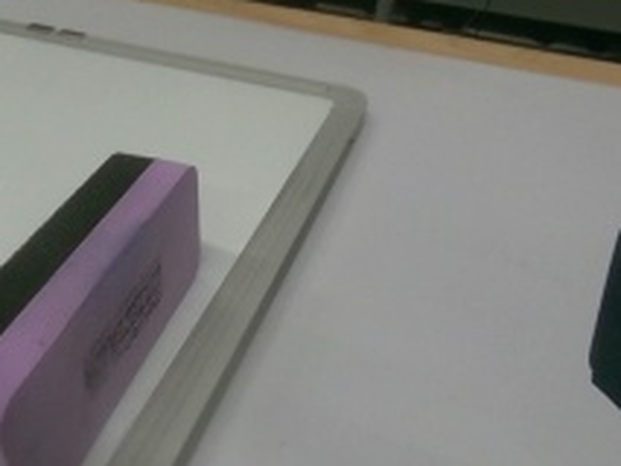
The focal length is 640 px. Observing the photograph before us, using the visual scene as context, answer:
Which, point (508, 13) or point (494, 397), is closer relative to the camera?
point (494, 397)

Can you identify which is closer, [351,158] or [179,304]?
[179,304]

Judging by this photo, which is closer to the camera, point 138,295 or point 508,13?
point 138,295

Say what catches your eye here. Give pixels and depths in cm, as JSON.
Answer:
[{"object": "eraser", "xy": [88, 318], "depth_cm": 15.9}]

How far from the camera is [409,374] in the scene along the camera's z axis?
0.729 feet

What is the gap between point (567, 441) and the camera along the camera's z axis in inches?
8.22

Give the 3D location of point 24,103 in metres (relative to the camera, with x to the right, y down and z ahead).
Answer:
(-0.156, -0.071, 0.327)

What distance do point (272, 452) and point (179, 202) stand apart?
83mm

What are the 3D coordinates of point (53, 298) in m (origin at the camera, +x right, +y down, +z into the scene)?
(-0.065, 0.017, 0.154)

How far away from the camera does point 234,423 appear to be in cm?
19.8

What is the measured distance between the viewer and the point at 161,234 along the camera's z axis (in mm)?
196

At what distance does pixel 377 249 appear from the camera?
0.273m

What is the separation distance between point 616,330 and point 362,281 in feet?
0.541

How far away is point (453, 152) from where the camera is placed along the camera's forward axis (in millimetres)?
340

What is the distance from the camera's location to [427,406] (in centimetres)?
21.3

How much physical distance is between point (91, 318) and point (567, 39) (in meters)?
1.710

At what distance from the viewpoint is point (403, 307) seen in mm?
247

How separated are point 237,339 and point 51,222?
0.241 ft
